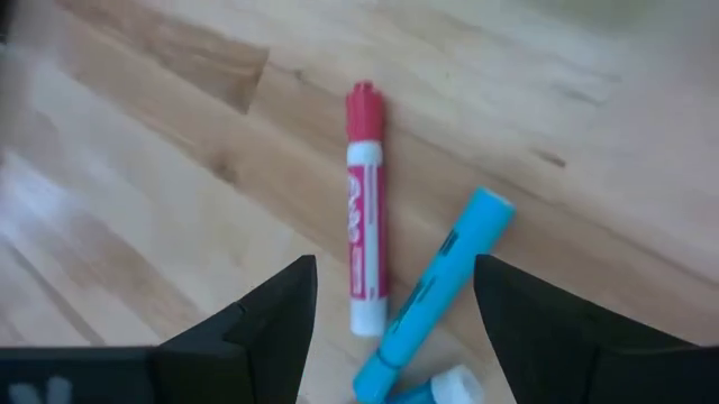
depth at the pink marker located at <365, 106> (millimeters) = 170
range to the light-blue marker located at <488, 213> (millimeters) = 147
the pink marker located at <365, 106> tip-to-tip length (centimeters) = 12.1
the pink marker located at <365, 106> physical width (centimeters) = 1.7
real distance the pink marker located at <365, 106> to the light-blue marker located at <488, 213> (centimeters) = 7.4
